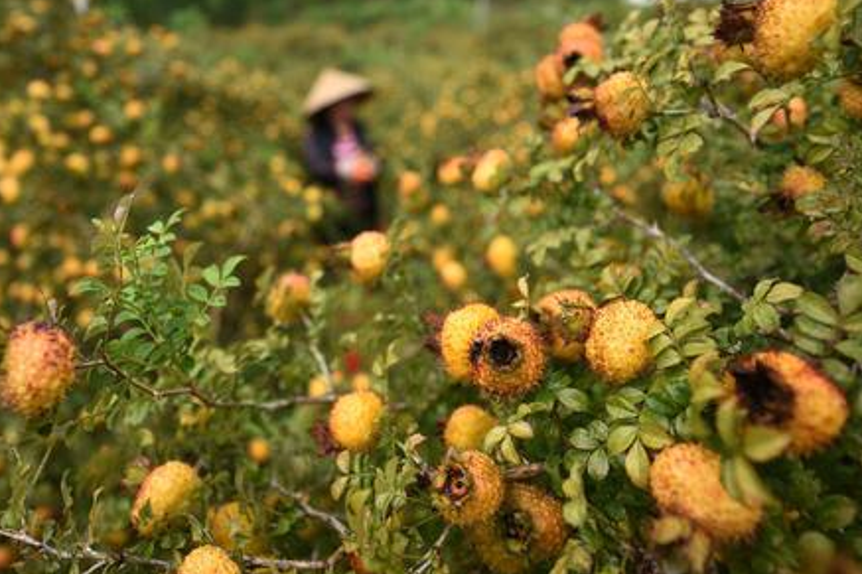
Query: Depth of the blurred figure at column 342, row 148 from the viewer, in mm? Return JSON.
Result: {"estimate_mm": 4706}
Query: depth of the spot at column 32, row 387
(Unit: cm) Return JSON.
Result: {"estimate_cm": 126.4}
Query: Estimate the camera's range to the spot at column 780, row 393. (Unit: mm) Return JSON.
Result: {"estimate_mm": 1055}
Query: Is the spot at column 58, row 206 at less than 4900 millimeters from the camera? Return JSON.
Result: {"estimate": true}
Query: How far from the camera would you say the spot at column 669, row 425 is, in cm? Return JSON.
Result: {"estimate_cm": 116.1}
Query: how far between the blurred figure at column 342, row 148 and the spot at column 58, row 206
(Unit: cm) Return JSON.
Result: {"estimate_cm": 193.8}
